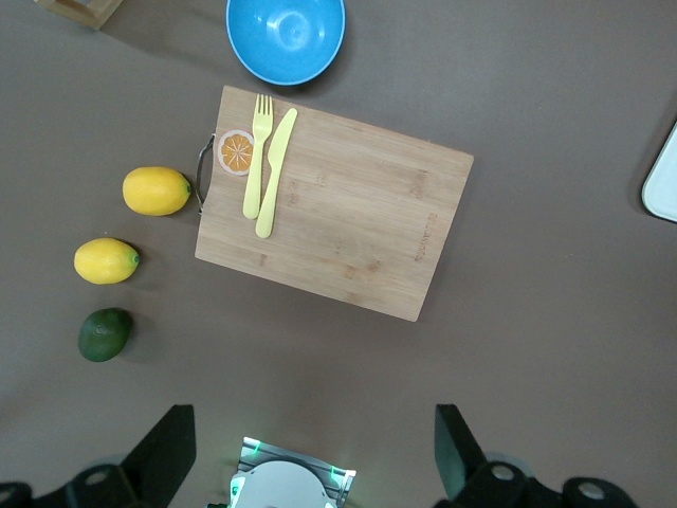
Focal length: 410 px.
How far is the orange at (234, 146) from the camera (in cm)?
53.4
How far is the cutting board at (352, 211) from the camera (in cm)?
54.6
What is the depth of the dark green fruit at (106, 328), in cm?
57.5
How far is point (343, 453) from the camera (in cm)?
66.8
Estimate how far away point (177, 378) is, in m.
0.655
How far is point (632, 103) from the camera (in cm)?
49.3
